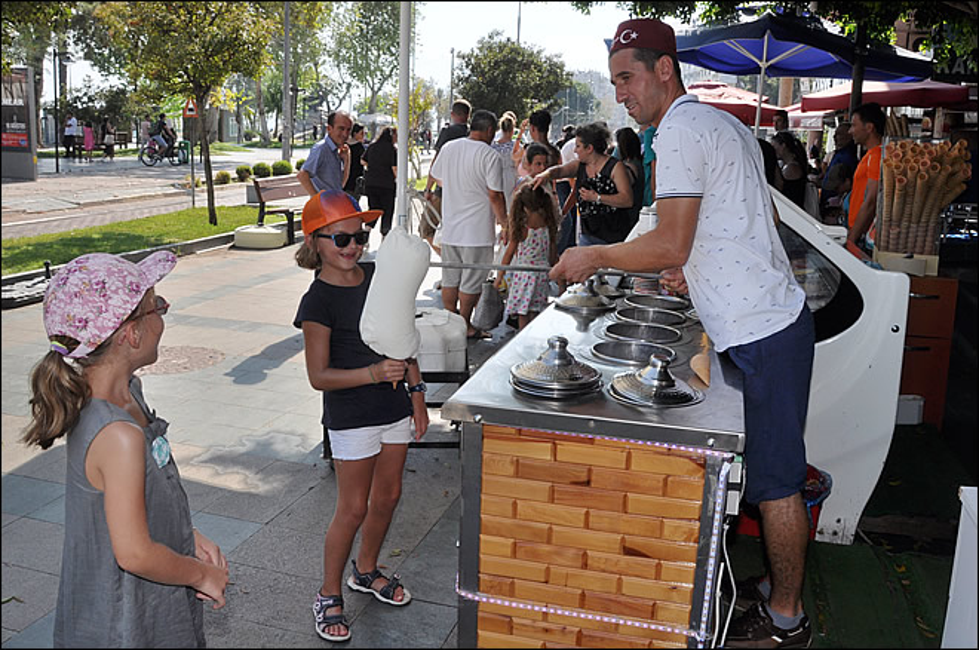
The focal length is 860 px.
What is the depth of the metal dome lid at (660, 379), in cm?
283.2
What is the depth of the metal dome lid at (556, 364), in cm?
291.4
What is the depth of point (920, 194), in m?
5.428
